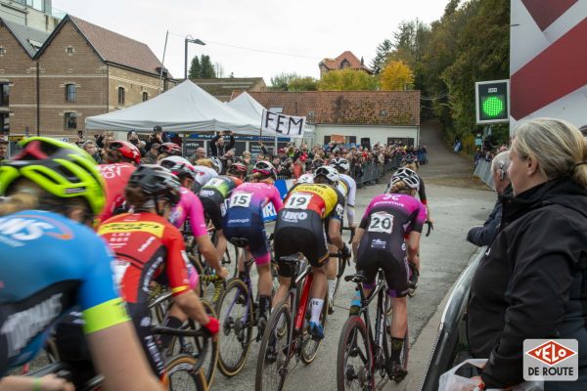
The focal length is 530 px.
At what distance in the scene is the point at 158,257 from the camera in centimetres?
300

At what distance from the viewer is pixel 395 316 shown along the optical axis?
459cm

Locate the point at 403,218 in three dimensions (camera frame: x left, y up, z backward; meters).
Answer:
(-0.98, -0.21, -4.77)

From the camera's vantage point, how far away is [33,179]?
177 cm

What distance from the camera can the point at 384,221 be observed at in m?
4.70

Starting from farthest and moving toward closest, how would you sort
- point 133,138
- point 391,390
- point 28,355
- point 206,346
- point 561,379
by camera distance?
point 133,138 → point 391,390 → point 206,346 → point 561,379 → point 28,355

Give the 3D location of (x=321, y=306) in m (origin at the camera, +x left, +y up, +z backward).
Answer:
(-0.25, -1.01, -4.86)

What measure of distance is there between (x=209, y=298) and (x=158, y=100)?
1219cm

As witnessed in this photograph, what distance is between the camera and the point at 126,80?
51.3 meters

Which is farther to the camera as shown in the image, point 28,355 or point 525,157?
point 525,157

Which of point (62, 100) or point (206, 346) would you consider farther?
point (62, 100)

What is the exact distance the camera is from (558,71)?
4.52 m

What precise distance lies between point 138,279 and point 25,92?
5434 centimetres

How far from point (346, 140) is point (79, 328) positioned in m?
51.6

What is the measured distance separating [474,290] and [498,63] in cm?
3278

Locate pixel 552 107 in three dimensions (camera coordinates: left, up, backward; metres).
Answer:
(-2.25, 0.77, -4.65)

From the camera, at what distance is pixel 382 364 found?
4395 mm

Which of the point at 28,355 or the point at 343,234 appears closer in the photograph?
the point at 28,355

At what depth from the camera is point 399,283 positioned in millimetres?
4586

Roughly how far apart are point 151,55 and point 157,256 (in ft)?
192

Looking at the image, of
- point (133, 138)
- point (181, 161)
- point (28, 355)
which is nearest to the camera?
point (28, 355)

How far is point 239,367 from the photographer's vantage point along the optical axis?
484cm

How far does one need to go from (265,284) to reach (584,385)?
12.4 ft
